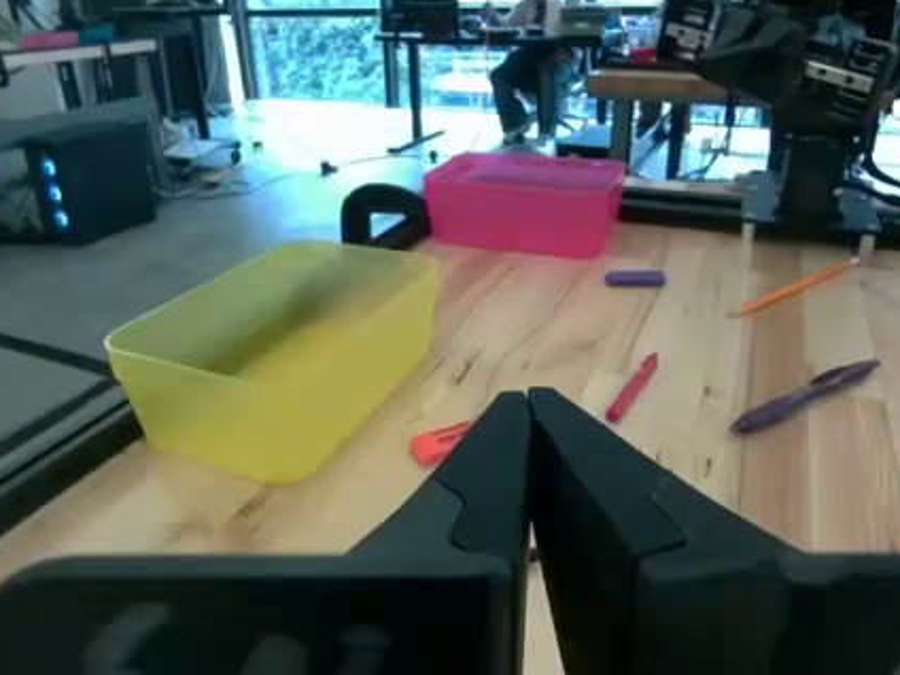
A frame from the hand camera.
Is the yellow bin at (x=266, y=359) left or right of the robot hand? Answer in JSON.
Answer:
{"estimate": "left"}
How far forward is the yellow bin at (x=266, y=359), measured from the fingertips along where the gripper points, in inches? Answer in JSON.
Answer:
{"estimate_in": 13.2}
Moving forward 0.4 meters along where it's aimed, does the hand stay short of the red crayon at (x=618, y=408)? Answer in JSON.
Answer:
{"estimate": false}
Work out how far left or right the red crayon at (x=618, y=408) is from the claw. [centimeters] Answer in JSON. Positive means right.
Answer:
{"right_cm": 8.5}
